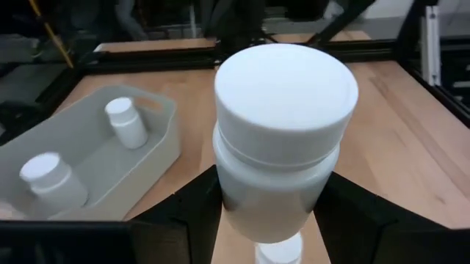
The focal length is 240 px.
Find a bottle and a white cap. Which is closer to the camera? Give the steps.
Bottle: pixel (121, 111), depth ≈ 31.6 cm
White cap: pixel (286, 86), depth ≈ 5.9 cm
Comparison: 5.9 < 31.6
Answer: white cap
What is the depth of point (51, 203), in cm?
26.4
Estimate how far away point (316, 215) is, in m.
0.095
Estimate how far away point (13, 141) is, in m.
0.268
